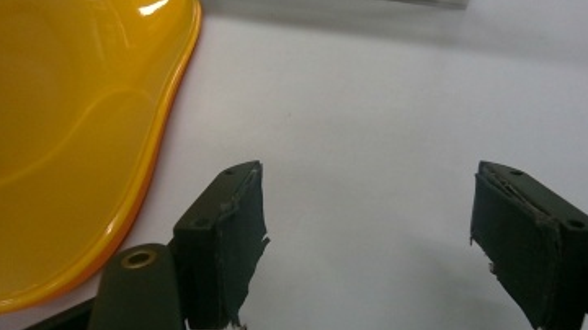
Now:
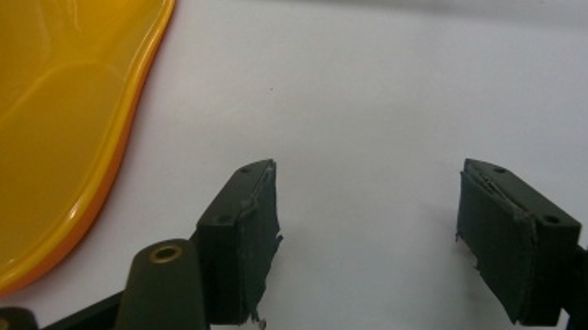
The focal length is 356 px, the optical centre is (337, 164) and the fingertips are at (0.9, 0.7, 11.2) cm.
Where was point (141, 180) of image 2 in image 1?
[169, 198]
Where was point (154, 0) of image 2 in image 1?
[181, 27]
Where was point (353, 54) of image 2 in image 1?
[366, 83]
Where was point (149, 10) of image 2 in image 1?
[177, 37]
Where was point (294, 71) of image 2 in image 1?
[311, 97]
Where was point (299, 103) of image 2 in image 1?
[316, 128]
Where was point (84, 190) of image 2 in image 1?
[120, 206]
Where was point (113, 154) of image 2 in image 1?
[145, 173]
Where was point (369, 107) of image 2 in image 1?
[381, 131]
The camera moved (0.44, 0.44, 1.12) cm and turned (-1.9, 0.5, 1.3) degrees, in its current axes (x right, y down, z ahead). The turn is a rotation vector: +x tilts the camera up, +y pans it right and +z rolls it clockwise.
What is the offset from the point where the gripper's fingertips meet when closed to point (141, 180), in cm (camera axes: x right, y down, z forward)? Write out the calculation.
Match in image 1: (169, 198)
Lens distortion: small
With the camera's turn undone = (169, 198) rotated by (1.9, -0.5, -1.3) degrees = (166, 190)
Shift in x = 166 - 141 = 25 px
Pixels from centre = 166 - 337 = -171 px
Depth = (focal length * move right - pixels from centre * move ahead) / shift = (356 * 0.44 - (-171) * 1.12) / 25 = (156.64 - (-191.52)) / 25 = 348.16 / 25 = 13.9 cm
Right of the camera = (x - centre x) * depth / focal length = (141 - 337) * 13.9 / 356 = -7.7 cm
Down from the camera = (y - centre y) * depth / focal length = (180 - 164) * 13.9 / 356 = 0.6 cm
From the fingertips = (right, down, depth) - fingertips = (-7.7, 0.6, 13.9) - (0.9, 0.7, 11.2) = (-8.6, -0.1, 2.7) cm
Between the fingers? no
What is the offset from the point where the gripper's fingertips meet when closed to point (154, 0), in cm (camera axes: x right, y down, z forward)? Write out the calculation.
Match in image 1: (181, 27)
Lens distortion: small
With the camera's turn undone = (181, 27) rotated by (1.9, -0.5, -1.3) degrees = (172, 16)
Shift in x = 172 - 154 = 18 px
Pixels from centre = 172 - 337 = -165 px
Depth = (focal length * move right - pixels from centre * move ahead) / shift = (356 * 0.44 - (-165) * 1.12) / 18 = (156.64 - (-184.8)) / 18 = 341.44 / 18 = 19.0 cm
Right of the camera = (x - centre x) * depth / focal length = (154 - 337) * 19.0 / 356 = -9.8 cm
Down from the camera = (y - centre y) * depth / focal length = (0 - 164) * 19.0 / 356 = -8.8 cm
From the fingertips = (right, down, depth) - fingertips = (-9.8, -8.8, 19.0) - (0.9, 0.7, 11.2) = (-10.7, -9.5, 7.8) cm
Between the fingers? no
